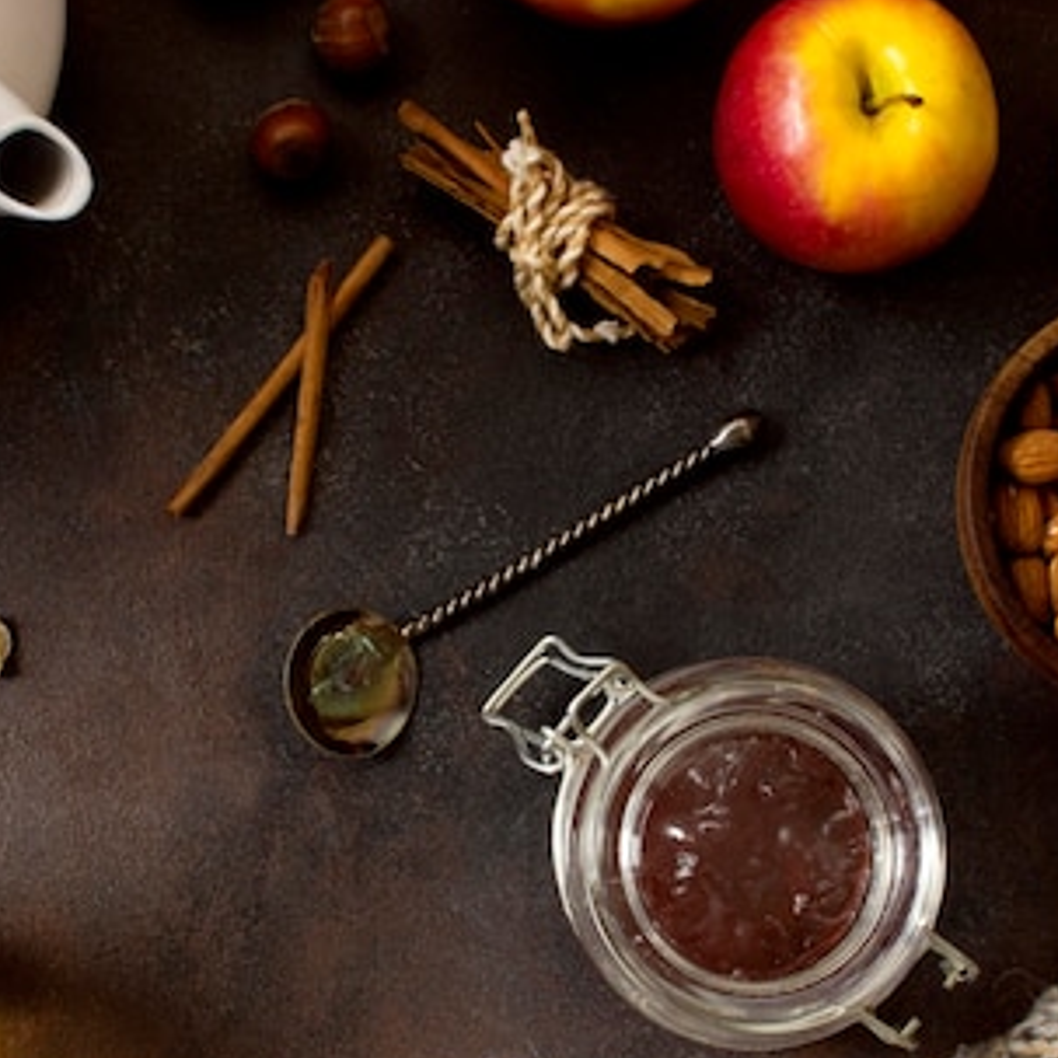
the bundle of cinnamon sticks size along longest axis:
4 inches
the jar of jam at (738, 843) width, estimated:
4 inches
